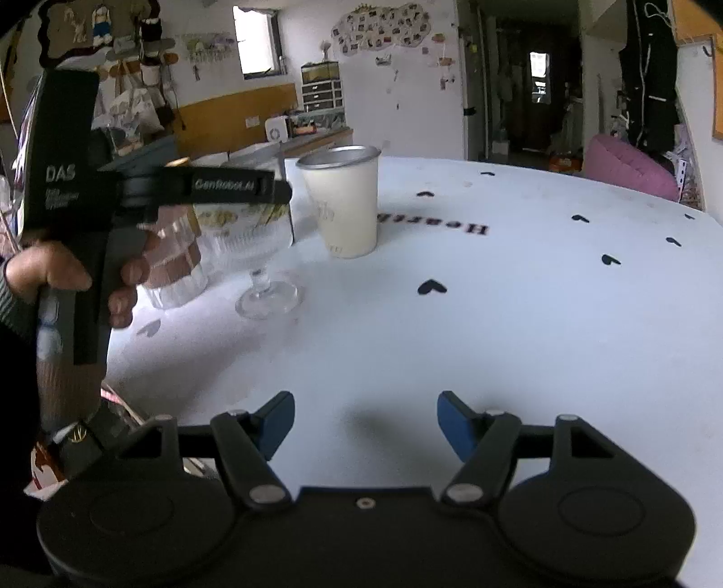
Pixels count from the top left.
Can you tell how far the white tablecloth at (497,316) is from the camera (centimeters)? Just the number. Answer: 24.8
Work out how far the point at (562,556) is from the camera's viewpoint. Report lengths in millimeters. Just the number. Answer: 34
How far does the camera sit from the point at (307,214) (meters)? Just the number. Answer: 0.458
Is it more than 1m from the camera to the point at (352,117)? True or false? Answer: true
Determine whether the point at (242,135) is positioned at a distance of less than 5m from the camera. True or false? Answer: true
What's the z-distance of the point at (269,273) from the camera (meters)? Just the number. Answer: 0.338
